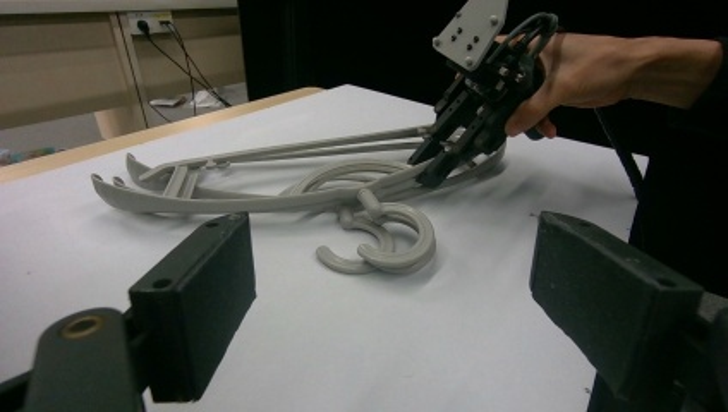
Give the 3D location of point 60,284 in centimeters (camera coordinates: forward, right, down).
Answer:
(25.2, -20.6, 5.4)

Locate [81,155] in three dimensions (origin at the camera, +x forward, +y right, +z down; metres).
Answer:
(0.449, -0.342, -0.061)

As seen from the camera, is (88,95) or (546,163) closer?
(546,163)

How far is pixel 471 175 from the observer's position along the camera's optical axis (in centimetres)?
40.3

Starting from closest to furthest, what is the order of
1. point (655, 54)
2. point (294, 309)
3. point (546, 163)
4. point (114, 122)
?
point (294, 309), point (655, 54), point (546, 163), point (114, 122)

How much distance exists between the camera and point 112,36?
53.82 inches

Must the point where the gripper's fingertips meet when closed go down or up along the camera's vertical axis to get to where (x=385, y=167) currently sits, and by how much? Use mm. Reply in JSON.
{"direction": "up", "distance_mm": 43}

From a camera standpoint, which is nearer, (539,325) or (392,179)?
(539,325)

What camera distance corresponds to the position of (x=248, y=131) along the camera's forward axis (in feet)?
1.63

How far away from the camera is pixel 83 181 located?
368 millimetres

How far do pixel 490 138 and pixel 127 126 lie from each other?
1769 millimetres

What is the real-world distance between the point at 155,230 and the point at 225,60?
160.8 centimetres

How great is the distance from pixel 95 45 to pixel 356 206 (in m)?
1.52

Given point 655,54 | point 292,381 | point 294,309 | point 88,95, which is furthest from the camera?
point 88,95

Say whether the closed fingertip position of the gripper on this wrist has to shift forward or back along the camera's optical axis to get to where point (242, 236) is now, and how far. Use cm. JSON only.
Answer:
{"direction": "back", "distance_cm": 2.1}

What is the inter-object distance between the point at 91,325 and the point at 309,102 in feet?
1.89

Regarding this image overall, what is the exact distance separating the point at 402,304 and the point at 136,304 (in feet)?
0.68

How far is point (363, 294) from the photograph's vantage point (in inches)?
10.18

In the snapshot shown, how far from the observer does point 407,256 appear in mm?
273

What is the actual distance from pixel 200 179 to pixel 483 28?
29.8 centimetres

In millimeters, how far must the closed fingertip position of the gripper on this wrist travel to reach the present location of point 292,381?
135

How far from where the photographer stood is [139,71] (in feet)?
4.86

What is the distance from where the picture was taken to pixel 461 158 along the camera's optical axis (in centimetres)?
33.0

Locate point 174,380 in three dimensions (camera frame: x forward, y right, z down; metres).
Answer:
(0.068, -0.035, 0.032)

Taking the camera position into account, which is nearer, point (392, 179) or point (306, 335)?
point (306, 335)

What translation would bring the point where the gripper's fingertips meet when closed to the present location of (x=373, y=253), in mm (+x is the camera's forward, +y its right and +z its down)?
(165, -2, 29)

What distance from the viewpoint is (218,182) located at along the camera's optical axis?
37.6 centimetres
